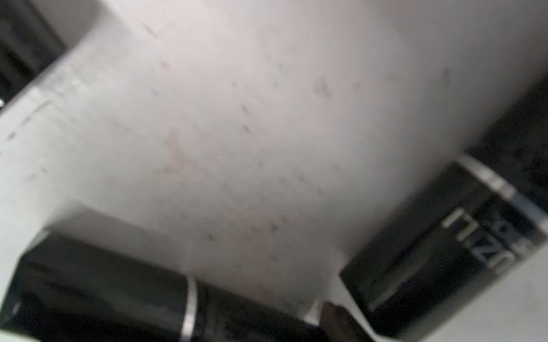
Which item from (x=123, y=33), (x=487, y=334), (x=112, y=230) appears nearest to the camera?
(x=123, y=33)

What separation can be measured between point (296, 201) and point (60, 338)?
0.189ft

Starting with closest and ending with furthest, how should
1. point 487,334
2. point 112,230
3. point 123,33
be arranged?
point 123,33 → point 112,230 → point 487,334

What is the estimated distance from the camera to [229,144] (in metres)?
0.076

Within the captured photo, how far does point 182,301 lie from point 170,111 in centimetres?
3.9

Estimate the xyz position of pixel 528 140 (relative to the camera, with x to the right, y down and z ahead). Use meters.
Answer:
(0.047, -0.006, 0.078)

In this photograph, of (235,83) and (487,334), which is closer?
(235,83)

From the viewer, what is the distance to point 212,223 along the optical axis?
0.086 m

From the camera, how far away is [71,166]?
0.070 metres

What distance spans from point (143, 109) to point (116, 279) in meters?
0.034

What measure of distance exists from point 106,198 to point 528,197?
0.277 ft

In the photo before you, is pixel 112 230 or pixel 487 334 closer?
pixel 112 230

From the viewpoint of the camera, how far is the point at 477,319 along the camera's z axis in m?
0.122

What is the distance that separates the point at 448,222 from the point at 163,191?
61 millimetres

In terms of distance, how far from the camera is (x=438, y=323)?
9.2cm

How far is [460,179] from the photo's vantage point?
0.083m

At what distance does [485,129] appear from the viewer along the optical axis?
8.8 centimetres

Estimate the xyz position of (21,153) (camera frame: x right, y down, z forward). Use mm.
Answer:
(-54, -3, 66)

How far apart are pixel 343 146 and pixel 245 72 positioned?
0.092 ft

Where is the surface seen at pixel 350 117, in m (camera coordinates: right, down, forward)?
(0.015, -0.011, 0.079)

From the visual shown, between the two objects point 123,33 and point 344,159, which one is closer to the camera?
point 123,33

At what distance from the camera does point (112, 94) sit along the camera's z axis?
0.212 ft

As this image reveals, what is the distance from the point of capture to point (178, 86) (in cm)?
6.7
